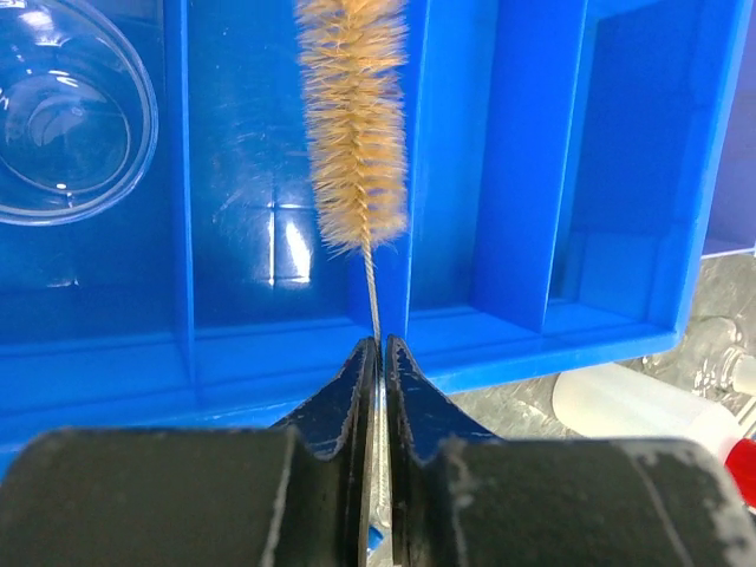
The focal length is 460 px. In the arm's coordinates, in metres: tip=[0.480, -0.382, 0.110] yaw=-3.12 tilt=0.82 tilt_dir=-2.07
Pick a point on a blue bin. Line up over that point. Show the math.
Blue bin: at (534, 112)
Going straight down, the gripper lands at: (295, 293)
Gap right in the picture ≈ 0.114 m
Gap up in the picture ≈ 0.088 m
Picture right, in the arm's axes = (cos(yaw), sin(yaw)) = (cos(-3.12), sin(-3.12)) = (-1.000, -0.022)
Picture up, in the arm's axes = (-sin(yaw), cos(yaw)) = (0.022, -1.000)
Move = gap right × picture right + gap up × picture up = 0.114 × (-1.000, -0.022) + 0.088 × (0.022, -1.000) = (-0.112, -0.091) m
New position = tip + move = (0.480, -0.382) + (-0.112, -0.091) = (0.368, -0.473) m
Length of the move = √((-0.112)² + (-0.091)²) = 0.144 m
Already lined up (within 0.02 m)? 0.144 ≥ 0.02, so no
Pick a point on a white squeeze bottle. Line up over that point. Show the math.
White squeeze bottle: at (610, 401)
Going straight down, the gripper lands at: (295, 293)
Gap right in the picture ≈ 0.203 m
Gap up in the picture ≈ -0.088 m
Picture right, in the arm's axes = (cos(yaw), sin(yaw)) = (cos(-3.12), sin(-3.12)) = (-1.000, -0.022)
Picture up, in the arm's axes = (-sin(yaw), cos(yaw)) = (0.022, -1.000)
Move = gap right × picture right + gap up × picture up = 0.203 × (-1.000, -0.022) + (-0.088) × (0.022, -1.000) = (-0.205, 0.084) m
New position = tip + move = (0.480, -0.382) + (-0.205, 0.084) = (0.275, -0.298) m
Length of the move = √((-0.205)² + 0.084²) = 0.222 m
Already lined up (within 0.02 m)? 0.222 ≥ 0.02, so no
